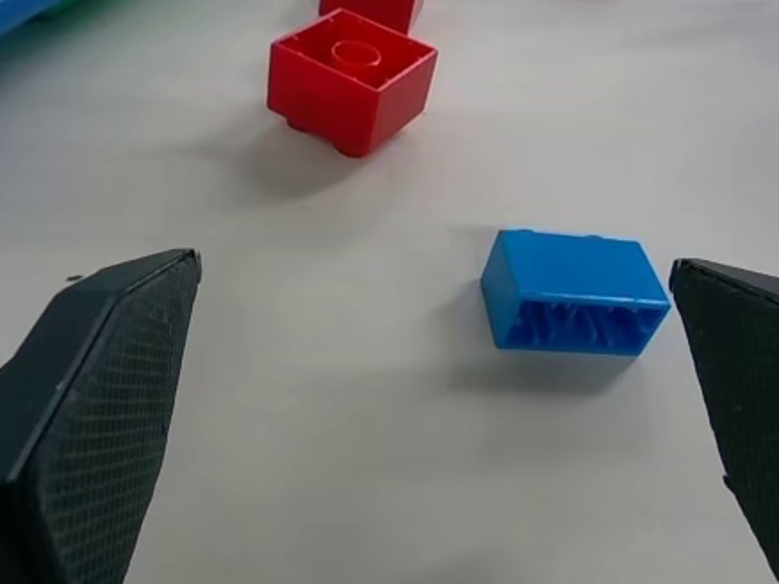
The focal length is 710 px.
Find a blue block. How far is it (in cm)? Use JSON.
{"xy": [560, 292], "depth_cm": 13.7}
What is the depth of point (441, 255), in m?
0.164
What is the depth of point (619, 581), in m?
0.111
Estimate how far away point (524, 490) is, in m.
0.122
